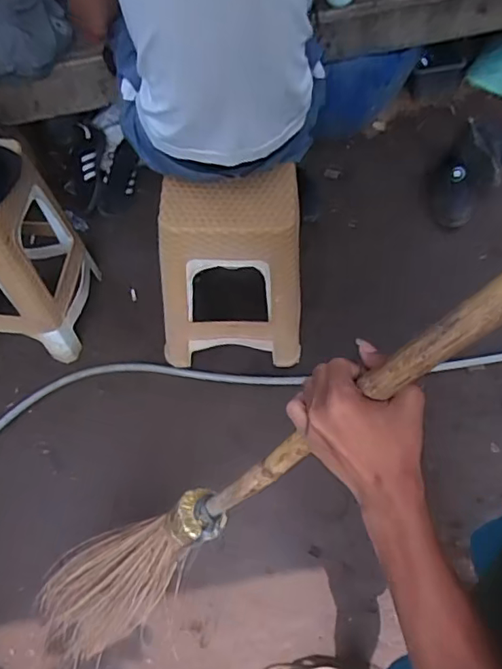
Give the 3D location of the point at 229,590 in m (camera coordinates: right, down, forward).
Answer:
(-0.049, 0.578, 1.161)

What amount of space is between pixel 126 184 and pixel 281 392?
2.816 ft

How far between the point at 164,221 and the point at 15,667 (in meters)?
1.01

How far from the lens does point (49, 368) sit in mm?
1491

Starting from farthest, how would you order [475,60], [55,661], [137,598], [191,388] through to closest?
[475,60], [191,388], [55,661], [137,598]

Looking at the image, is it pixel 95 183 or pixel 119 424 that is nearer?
pixel 119 424

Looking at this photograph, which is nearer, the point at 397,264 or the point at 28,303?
the point at 28,303

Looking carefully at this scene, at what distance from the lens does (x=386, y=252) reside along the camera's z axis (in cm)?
171.0

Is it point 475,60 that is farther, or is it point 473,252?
point 475,60

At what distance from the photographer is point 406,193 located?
5.543 ft

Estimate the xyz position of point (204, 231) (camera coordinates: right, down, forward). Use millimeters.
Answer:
(-94, -200, 1099)

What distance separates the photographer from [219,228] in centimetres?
109.6

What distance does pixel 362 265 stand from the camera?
171.5cm

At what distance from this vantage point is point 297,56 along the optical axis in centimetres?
94.7

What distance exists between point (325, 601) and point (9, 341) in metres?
1.08

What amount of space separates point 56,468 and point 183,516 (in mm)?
843

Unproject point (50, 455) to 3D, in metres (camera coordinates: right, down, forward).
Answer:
(-0.517, 0.312, 1.348)

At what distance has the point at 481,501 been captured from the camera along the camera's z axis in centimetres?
125.9

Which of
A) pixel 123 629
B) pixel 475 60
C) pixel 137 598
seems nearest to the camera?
pixel 137 598

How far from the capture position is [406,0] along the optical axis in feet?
5.37

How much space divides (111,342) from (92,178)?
0.59m

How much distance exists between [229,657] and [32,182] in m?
1.17

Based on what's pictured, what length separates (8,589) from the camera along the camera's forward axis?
46.05 inches
